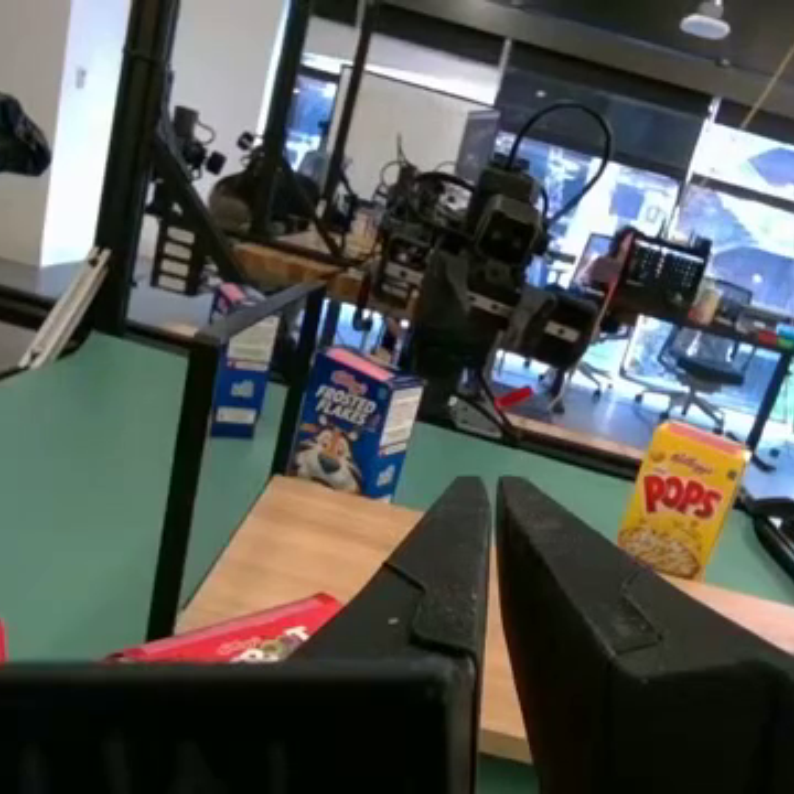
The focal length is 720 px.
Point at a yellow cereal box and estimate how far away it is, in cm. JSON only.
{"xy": [693, 466], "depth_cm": 55.3}
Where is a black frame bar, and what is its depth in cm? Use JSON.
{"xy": [212, 338], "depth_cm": 26.2}
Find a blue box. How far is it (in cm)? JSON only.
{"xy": [360, 398], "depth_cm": 50.0}
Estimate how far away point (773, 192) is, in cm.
396.4
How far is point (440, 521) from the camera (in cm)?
8.8
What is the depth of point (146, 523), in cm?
46.0
